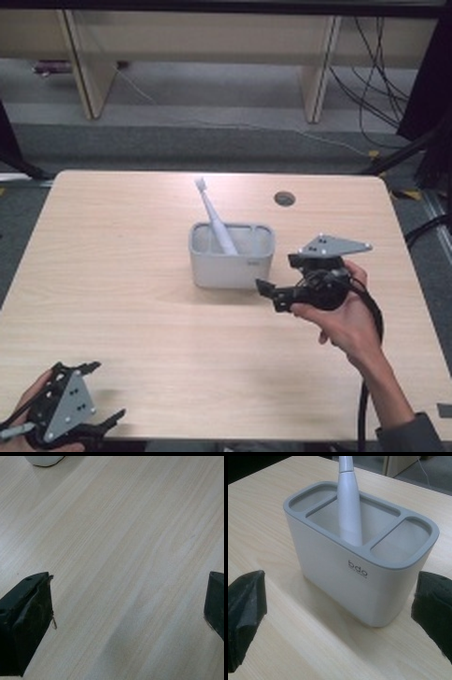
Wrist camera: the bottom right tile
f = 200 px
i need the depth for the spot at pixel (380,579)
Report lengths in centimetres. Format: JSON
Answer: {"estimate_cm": 16.6}
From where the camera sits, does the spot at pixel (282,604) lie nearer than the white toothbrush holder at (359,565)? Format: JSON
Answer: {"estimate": false}
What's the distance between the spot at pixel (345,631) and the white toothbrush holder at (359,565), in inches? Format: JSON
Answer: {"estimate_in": 4.1}
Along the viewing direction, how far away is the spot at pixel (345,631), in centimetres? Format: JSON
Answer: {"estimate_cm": 23.9}
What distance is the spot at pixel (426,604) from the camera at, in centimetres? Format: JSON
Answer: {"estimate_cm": 9.3}
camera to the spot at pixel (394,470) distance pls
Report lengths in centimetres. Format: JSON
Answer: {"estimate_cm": 152.1}
